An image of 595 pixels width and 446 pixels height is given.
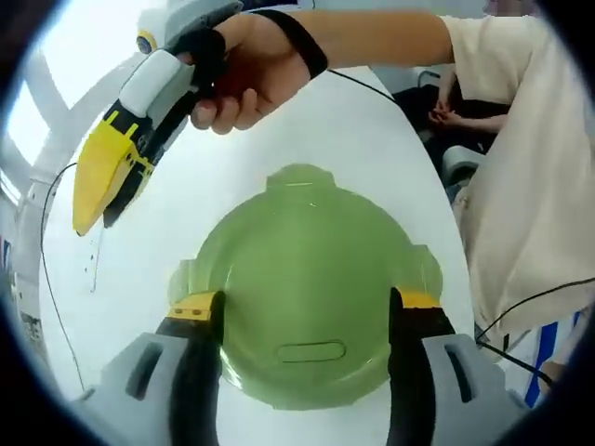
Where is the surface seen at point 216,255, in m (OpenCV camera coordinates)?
(-0.060, 0.028, 0.122)

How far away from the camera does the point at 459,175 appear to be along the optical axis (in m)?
0.409

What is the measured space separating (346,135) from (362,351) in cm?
27.2

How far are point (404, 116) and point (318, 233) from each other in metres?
0.320

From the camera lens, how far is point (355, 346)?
101 millimetres

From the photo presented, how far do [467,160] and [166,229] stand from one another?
64.8 centimetres

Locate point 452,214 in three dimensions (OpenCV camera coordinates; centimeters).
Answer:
(20.7, 0.0, 21.8)

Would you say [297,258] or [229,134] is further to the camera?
[229,134]

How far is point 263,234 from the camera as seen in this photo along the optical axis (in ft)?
0.420

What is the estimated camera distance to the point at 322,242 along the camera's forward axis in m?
0.124

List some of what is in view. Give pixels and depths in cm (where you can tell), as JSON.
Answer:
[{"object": "thin black cable", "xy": [49, 286]}, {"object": "white tabletop", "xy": [372, 149], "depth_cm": 26.3}, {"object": "round translucent green lid", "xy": [308, 289], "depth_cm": 11.6}, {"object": "cream shirt", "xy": [521, 186]}]

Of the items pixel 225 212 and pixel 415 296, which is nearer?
pixel 415 296

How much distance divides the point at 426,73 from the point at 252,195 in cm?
97.4

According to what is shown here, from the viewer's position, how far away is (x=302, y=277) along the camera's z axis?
4.64 inches

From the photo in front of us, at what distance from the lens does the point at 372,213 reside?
0.132 m

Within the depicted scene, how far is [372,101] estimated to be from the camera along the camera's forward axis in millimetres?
318

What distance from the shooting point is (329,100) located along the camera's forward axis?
0.315 metres
